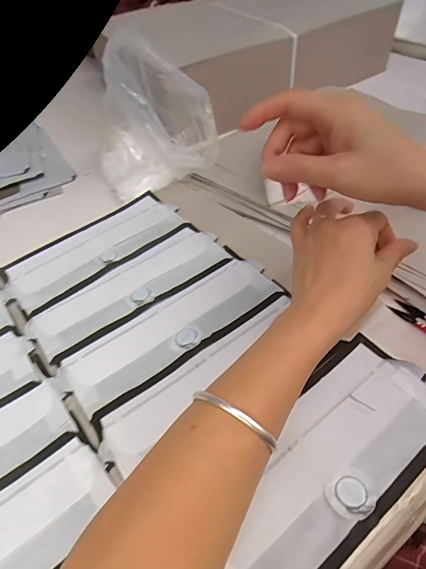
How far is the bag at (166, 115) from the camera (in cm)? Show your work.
Edges: (124, 29), (124, 202)
Physical size ≈ 25.6 cm
Apparent size = 202 − 29 = 173 px
Focal length ≈ 400 px
Distance from the camera = focal length × physical size ÷ apparent size = 400 × 25.6 ÷ 173 = 59.2 cm
